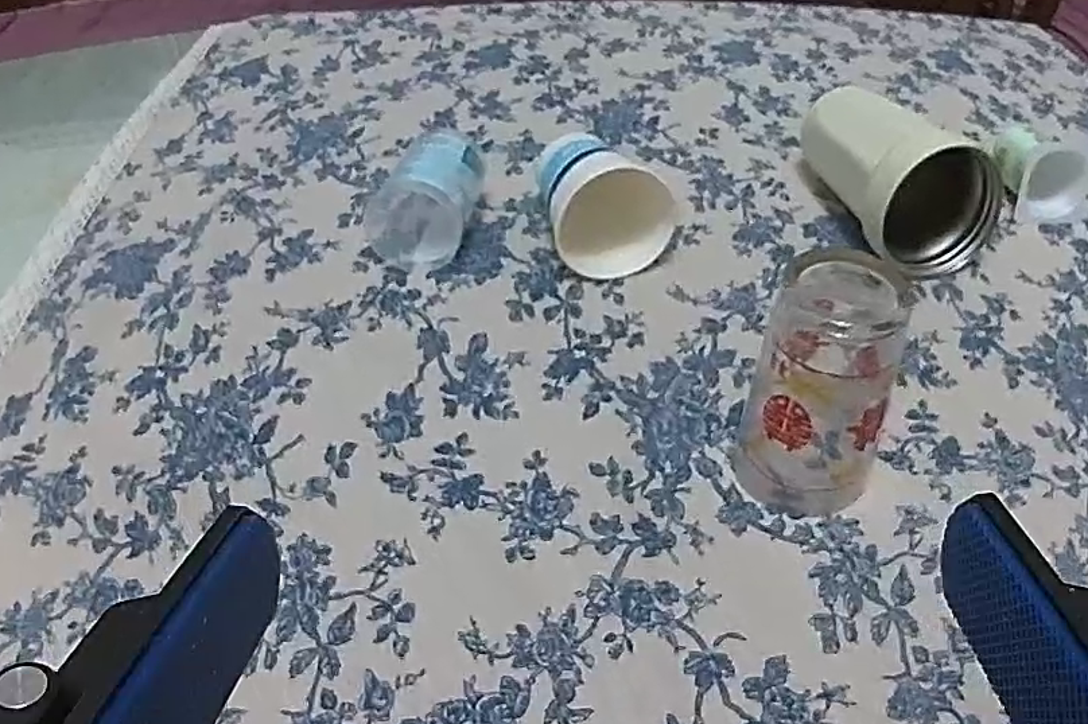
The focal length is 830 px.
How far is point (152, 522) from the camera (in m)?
0.330
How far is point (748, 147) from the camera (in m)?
0.620
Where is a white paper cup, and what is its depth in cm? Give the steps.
Location: (610, 207)
Endpoints: (535, 175), (664, 250)
Span in the image = √((664 − 535)² + (250 − 175)²) = 149 px
Actual span ≈ 9.0 cm
Depth = focal length × actual span ÷ span in the image = 830 × 9.0 ÷ 149 = 50.1 cm
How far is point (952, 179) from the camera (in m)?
0.501
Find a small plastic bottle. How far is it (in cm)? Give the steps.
Location: (423, 207)
Endpoints: (393, 264), (458, 135)
Span in the image = √((458 − 393)² + (264 − 135)²) = 144 px
Actual span ≈ 8.9 cm
Depth = focal length × actual span ÷ span in the image = 830 × 8.9 ÷ 144 = 51.3 cm
